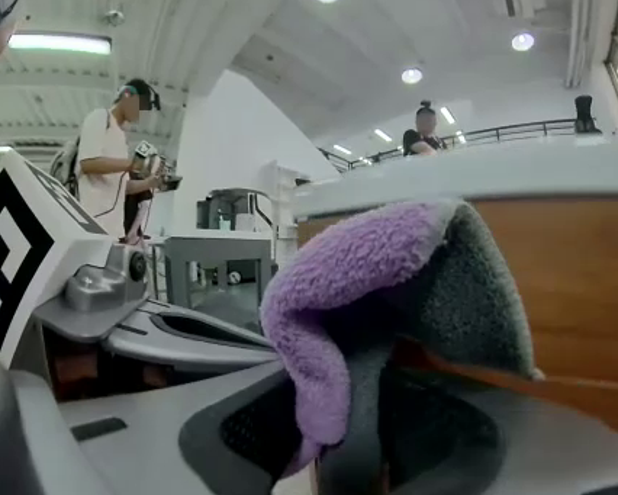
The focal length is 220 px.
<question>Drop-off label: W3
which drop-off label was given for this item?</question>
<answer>The drop-off label is W3.</answer>
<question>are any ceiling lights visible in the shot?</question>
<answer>Yes, several are.</answer>
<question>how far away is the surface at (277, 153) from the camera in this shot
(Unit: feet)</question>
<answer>It's about 13.0 ft away.</answer>
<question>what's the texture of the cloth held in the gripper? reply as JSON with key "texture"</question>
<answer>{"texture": "fuzzy"}</answer>
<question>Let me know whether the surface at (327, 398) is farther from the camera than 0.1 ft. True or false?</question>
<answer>true</answer>
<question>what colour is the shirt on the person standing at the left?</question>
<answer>The shirt is white.</answer>
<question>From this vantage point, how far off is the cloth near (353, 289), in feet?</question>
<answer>It's about 0.2 ft away.</answer>
